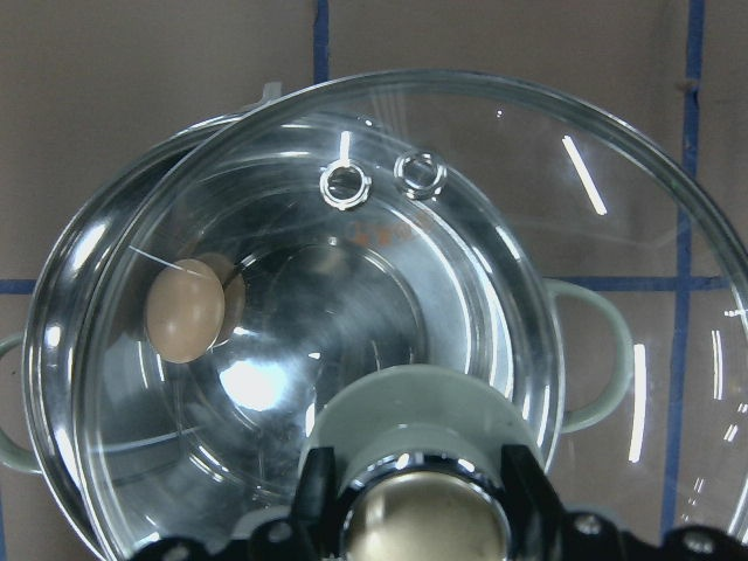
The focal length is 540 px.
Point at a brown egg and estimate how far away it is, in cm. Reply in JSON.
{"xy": [185, 304], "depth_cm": 23.8}
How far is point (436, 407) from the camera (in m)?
0.153
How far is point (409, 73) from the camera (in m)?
0.196
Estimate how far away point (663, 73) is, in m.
0.354
